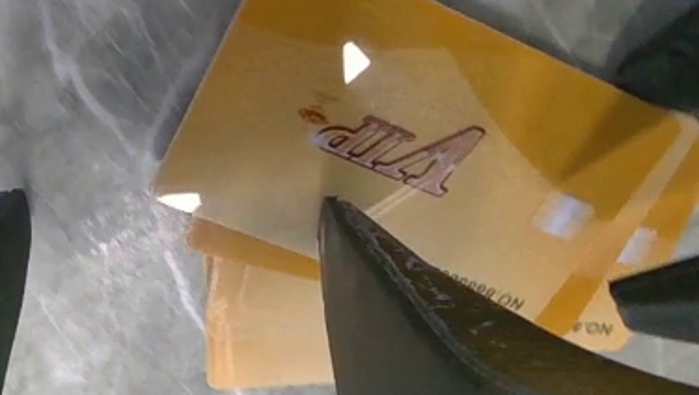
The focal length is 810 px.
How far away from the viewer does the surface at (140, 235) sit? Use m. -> 0.157 m.
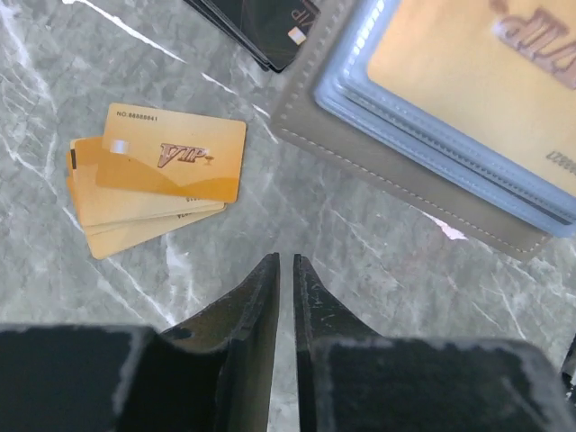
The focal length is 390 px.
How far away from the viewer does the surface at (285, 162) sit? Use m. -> 0.260 m.
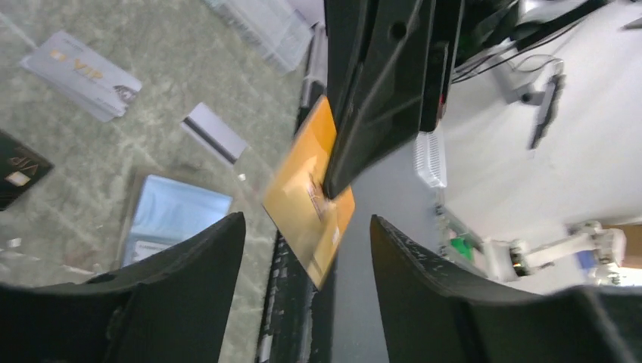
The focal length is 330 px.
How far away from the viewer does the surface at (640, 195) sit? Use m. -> 1.692 m.
